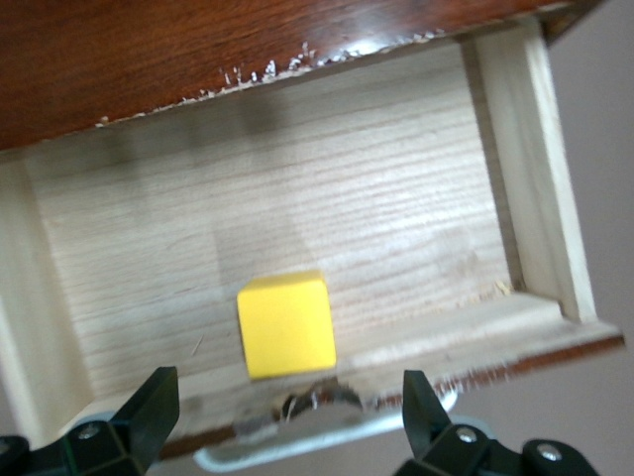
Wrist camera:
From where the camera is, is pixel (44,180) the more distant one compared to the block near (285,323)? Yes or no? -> Yes.
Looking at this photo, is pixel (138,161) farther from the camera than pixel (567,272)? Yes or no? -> Yes.
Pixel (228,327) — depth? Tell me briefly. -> Pixel (228,327) sits about 25.5 cm away.
